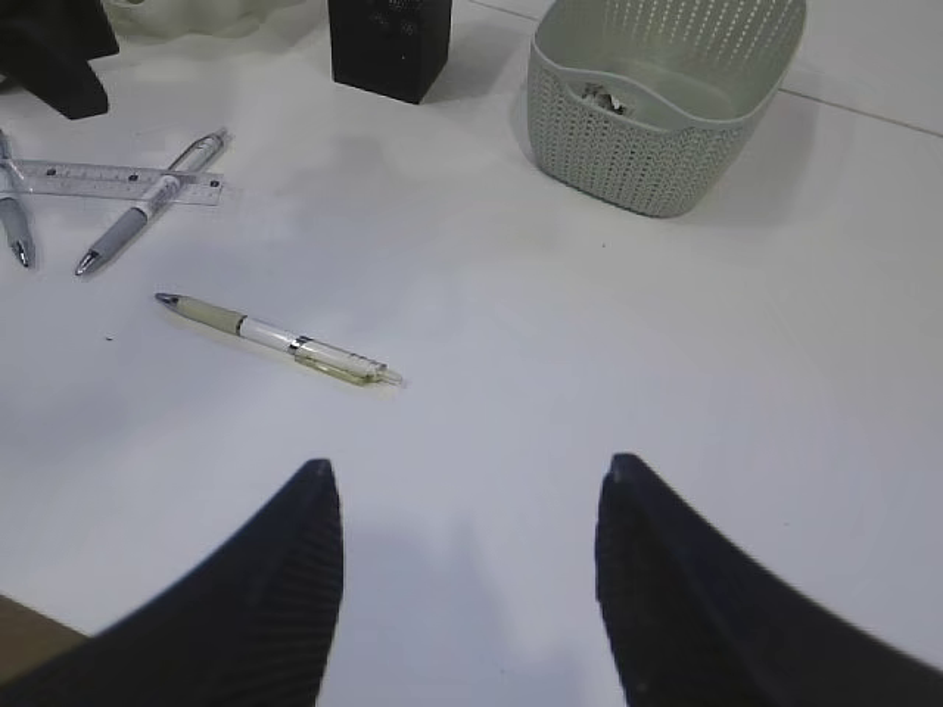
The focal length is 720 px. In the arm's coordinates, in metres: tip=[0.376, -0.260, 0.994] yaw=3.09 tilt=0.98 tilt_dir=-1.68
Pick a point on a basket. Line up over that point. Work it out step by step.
Basket: pixel (650, 117)
Going straight down, the gripper lands at: (414, 661)
Offset right in the picture: about 0.133 m
Offset up in the picture: about 0.293 m
Picture right, in the arm's axes = (cos(yaw), sin(yaw)) = (cos(3.09), sin(3.09)) = (-0.999, 0.052)
Picture up, in the arm's axes = (-sin(yaw), cos(yaw)) = (-0.052, -0.999)
Move = offset right * picture right + offset up * picture up = 0.133 * (-0.999, 0.052) + 0.293 * (-0.052, -0.999) = (-0.148, -0.286) m
Target = tip + move = (0.376, -0.260) + (-0.148, -0.286) = (0.228, -0.546) m
Length of the move = sqrt((-0.148)^2 + (-0.286)^2) = 0.322 m
Already lined up (within 0.02 m)? 0.322 >= 0.02, so no
